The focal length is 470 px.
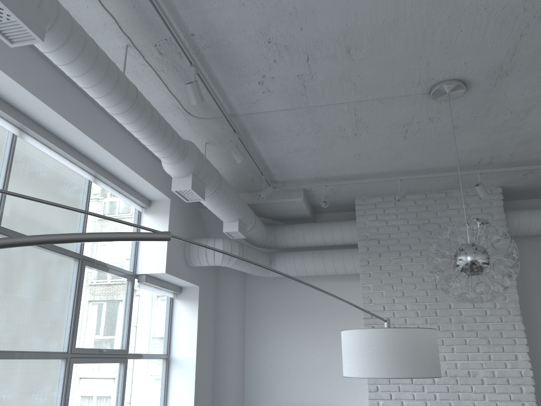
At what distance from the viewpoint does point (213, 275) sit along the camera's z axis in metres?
6.00

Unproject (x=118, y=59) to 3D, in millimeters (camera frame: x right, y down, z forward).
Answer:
(-1007, -947, 3094)

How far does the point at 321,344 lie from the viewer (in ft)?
19.2

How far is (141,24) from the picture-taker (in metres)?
2.77

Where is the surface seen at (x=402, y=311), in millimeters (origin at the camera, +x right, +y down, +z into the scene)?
(1473, 1208, 5214)

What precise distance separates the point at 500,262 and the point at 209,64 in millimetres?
2224

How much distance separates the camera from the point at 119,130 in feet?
13.0

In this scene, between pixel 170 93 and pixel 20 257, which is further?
pixel 20 257

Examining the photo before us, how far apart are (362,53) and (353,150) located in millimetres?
1501

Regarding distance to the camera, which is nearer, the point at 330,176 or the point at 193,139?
the point at 193,139

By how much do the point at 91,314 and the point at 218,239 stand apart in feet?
102

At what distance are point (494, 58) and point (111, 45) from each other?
249cm

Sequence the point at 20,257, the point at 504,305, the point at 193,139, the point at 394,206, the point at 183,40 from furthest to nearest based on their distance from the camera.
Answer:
the point at 20,257
the point at 394,206
the point at 504,305
the point at 193,139
the point at 183,40

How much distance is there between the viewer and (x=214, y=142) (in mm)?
4293

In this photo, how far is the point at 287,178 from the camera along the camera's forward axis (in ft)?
16.9

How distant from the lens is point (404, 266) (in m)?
5.36

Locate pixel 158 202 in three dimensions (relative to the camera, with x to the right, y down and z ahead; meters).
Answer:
(-1.18, 0.00, 4.91)

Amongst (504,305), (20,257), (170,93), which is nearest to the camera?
(170,93)

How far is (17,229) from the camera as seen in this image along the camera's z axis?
19602mm

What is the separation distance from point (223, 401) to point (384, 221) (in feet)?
9.53

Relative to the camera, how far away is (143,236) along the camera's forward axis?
1.38 m

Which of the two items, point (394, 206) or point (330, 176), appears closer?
point (330, 176)

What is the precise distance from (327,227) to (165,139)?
10.0 ft
